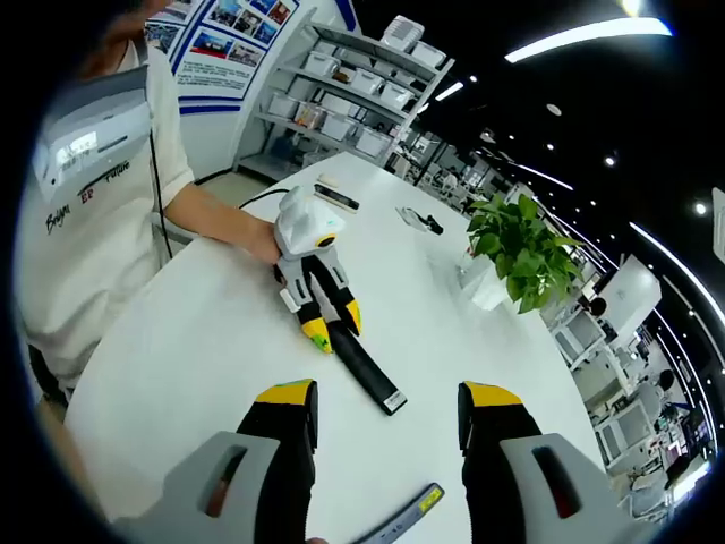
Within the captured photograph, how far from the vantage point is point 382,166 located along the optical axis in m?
2.081

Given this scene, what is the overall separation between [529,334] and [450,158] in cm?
557.4

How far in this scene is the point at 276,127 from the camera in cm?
239.5

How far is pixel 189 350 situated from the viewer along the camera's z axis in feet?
0.614

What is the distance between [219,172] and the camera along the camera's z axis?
1.819 metres

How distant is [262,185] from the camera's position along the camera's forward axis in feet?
7.200

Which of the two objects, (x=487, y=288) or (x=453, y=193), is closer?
(x=487, y=288)

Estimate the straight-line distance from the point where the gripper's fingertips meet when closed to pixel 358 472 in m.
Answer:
0.162

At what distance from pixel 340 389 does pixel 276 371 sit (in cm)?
7.8

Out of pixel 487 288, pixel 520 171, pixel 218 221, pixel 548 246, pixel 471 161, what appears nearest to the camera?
pixel 218 221

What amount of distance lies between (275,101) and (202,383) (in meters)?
2.698

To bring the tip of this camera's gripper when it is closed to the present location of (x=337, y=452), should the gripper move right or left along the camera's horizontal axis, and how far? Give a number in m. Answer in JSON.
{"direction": "left", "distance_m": 0.058}

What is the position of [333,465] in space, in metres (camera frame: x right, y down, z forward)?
(-0.049, 0.188, 0.183)

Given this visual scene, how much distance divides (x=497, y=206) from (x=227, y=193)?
2.183 m

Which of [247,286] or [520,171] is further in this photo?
[520,171]

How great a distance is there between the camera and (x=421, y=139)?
4.923 meters

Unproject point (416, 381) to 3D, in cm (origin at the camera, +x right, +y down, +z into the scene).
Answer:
(5.1, 15.3, 33.0)

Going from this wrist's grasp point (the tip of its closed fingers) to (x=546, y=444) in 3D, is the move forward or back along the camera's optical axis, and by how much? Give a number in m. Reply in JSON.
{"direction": "back", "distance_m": 0.080}

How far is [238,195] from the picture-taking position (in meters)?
1.829

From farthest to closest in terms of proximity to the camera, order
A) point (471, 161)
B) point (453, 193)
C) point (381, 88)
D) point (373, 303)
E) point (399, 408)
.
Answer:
point (453, 193), point (471, 161), point (381, 88), point (373, 303), point (399, 408)

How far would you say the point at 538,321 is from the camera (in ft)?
2.965

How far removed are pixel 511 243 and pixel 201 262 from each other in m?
0.629

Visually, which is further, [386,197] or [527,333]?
[386,197]

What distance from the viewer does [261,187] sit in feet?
7.036

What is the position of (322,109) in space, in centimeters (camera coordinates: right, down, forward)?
(-59.1, -167.6, 187.9)

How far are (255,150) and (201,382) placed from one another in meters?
2.972

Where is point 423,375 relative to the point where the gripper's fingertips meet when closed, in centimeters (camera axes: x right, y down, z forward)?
(5.2, 9.5, 21.7)
